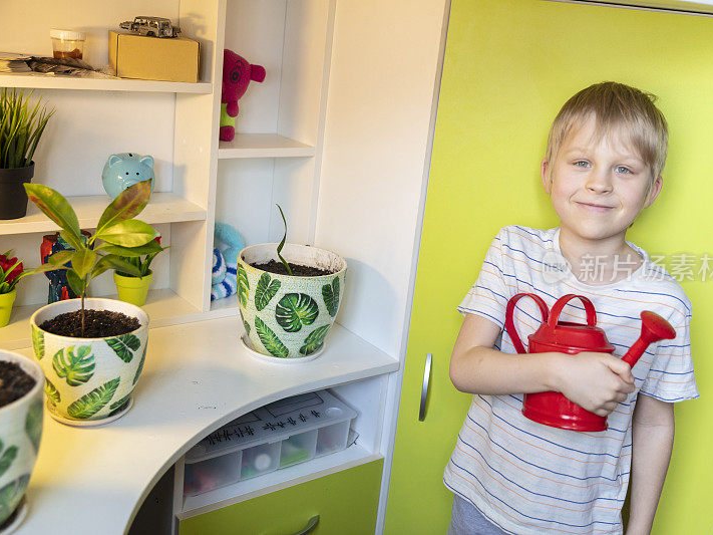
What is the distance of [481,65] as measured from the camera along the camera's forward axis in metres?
1.33

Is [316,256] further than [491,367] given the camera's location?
Yes

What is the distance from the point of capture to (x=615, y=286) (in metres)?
1.11

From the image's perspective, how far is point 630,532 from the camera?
1.18 metres

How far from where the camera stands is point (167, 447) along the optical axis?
114 centimetres

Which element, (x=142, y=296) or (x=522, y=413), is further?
(x=142, y=296)

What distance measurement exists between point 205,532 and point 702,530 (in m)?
0.89

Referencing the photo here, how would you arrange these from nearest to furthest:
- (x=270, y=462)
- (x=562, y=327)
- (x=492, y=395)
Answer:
1. (x=562, y=327)
2. (x=492, y=395)
3. (x=270, y=462)

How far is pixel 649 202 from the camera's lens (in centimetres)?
110

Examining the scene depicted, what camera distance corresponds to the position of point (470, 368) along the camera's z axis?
1.15 m

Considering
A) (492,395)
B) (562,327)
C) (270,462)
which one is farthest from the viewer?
(270,462)

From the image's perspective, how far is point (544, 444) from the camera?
1142 millimetres

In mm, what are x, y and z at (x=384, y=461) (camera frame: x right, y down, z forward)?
(63, 432, 1650)

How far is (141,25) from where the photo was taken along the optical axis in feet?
4.82

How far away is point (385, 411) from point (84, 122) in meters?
0.89

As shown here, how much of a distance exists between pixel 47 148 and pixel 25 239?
0.65 ft

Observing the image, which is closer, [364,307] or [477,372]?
[477,372]

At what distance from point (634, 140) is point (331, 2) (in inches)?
32.9

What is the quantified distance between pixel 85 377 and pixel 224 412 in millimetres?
253

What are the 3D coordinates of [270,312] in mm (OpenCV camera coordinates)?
(-167, 88, 1435)

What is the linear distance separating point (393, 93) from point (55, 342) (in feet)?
2.68

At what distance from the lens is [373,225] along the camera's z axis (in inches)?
63.0

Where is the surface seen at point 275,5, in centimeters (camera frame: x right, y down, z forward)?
(-19, -61, 173)
